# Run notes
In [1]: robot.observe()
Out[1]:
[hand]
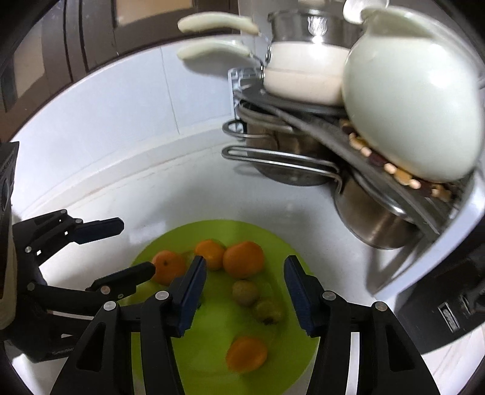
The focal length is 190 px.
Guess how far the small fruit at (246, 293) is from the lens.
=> 16.3 cm.
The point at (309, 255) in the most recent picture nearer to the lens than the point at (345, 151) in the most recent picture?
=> No.
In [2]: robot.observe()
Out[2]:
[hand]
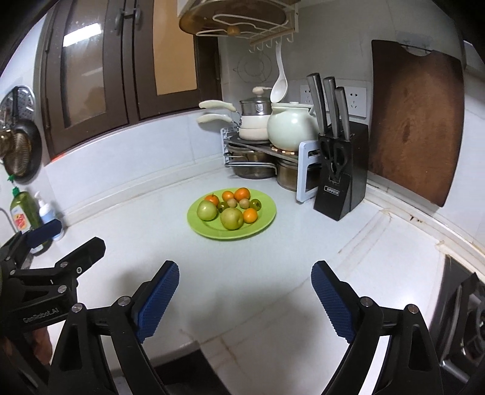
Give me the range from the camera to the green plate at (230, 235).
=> 38.2 cm.
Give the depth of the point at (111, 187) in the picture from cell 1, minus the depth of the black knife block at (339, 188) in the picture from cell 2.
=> -5.8 cm.
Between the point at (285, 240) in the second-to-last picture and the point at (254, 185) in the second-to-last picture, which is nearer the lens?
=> The point at (285, 240) in the second-to-last picture.
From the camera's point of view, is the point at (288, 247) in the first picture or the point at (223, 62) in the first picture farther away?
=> The point at (223, 62) in the first picture.
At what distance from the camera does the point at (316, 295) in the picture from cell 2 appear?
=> 26.4 cm.
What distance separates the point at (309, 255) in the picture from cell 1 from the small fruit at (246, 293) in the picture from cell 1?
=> 9.5 cm.
